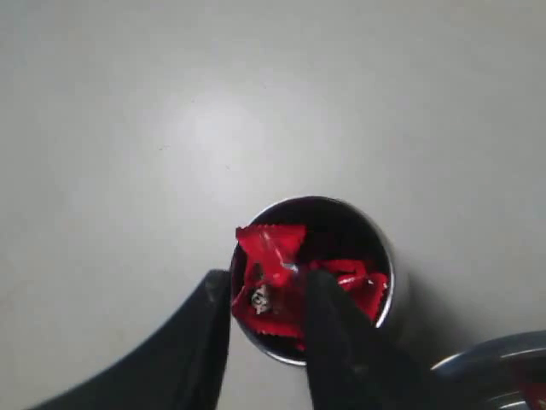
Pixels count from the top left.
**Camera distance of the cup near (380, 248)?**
16.1 cm

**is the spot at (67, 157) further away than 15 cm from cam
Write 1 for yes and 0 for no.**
1

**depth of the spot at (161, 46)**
34.6 cm

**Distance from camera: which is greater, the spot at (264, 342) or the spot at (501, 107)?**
The spot at (501, 107)

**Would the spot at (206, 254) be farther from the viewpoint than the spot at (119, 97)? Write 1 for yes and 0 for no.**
0

